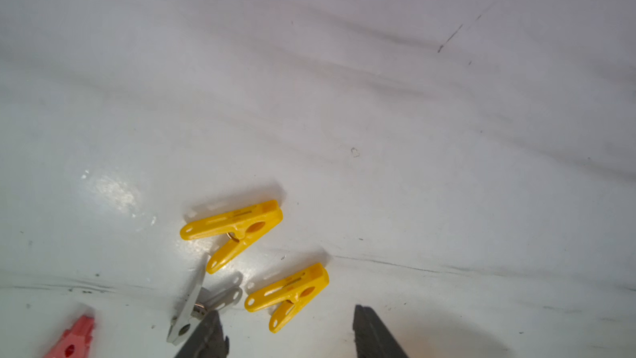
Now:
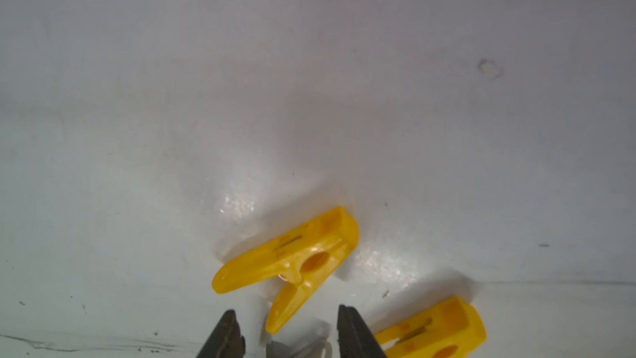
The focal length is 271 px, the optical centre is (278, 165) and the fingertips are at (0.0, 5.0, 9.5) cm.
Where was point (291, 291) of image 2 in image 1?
[232, 246]
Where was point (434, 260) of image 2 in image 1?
[313, 240]
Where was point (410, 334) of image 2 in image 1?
[292, 281]
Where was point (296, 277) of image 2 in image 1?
[241, 235]
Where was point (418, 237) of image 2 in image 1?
[308, 225]
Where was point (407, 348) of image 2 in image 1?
[288, 289]
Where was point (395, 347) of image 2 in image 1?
[282, 289]
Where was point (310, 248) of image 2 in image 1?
[256, 218]
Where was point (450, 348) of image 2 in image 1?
[310, 288]
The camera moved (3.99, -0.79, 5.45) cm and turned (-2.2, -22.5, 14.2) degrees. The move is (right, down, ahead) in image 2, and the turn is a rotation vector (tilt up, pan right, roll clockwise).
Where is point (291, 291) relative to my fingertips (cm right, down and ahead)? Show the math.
In image 1: (232, 246)
Lens distortion: small
Corrected for the turn = (232, 246) rotated by (2.2, 22.5, -14.2) degrees = (359, 232)
Disparity in x = 359 - 291 = 68 px
Pixels from centre = 359 - 278 = 81 px
Depth = (focal length × move right - pixels from centre × move ahead) / disparity = (271 × 3.99 - 81 × 5.45) / 68 = (1081.29 - 441.45) / 68 = 639.84 / 68 = 9.4 cm
Right of the camera ≈ 0.5 cm
Down from the camera ≈ 4.1 cm
Offset = (right, down, depth) - fingertips = (0.5, 4.1, 9.4) - (0.0, 5.0, 9.5) = (0.5, -0.9, -0.1) cm
Between the fingers? yes
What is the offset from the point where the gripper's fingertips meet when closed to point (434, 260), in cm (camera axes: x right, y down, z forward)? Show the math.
In image 1: (313, 240)
Lens distortion: small
Corrected for the turn = (313, 240) rotated by (2.2, 22.5, -14.2) degrees = (451, 213)
Disparity in y = 213 - 260 = -47 px
Pixels from centre = 213 - 165 = 48 px
Depth = (focal length × move down - pixels from centre × move ahead) / disparity = (271 × (-0.79) - 48 × 5.45) / (-47) = (-214.09 - 261.6) / (-47) = -475.69 / (-47) = 10.1 cm
Right of the camera ≈ 5.8 cm
Down from the camera ≈ 3.3 cm
Offset = (right, down, depth) - fingertips = (5.8, 3.3, 10.1) - (0.0, 5.0, 9.5) = (5.8, -1.7, 0.6) cm
Between the fingers? no
